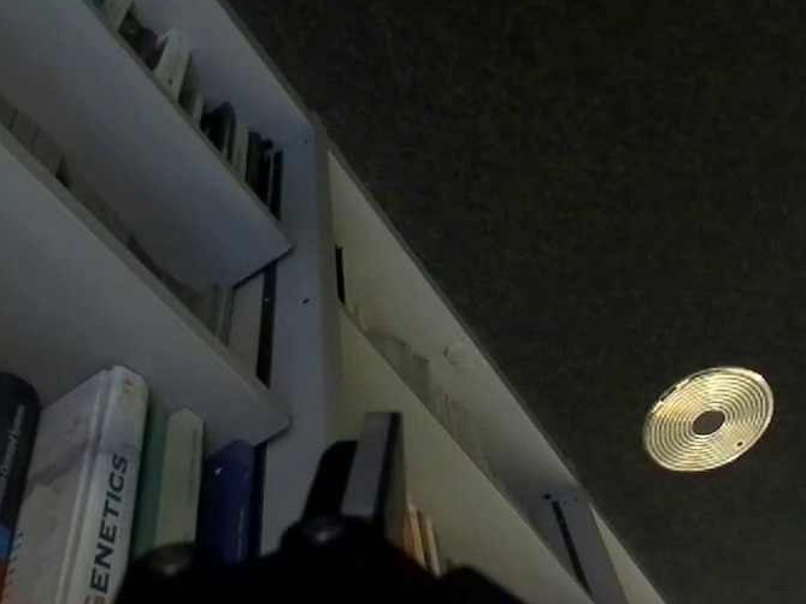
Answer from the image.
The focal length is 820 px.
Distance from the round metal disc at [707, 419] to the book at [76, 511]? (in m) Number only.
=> 1.62
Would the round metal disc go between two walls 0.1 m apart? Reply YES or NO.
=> NO
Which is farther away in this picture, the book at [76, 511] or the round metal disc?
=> round metal disc
